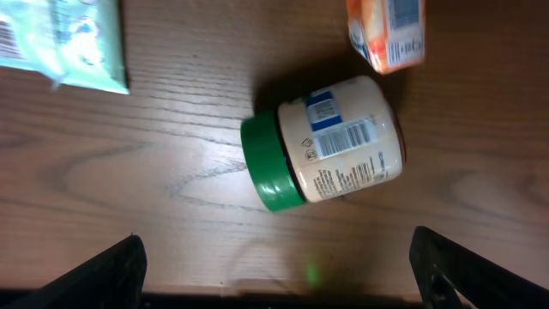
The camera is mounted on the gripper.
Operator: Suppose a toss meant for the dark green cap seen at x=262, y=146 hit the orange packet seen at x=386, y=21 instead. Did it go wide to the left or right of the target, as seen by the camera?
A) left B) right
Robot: B)
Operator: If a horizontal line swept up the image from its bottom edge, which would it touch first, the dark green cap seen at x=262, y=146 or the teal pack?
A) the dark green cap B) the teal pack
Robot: A)
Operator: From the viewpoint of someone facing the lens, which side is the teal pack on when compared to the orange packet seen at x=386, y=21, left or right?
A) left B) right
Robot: B)
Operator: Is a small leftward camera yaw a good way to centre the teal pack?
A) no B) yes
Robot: B)
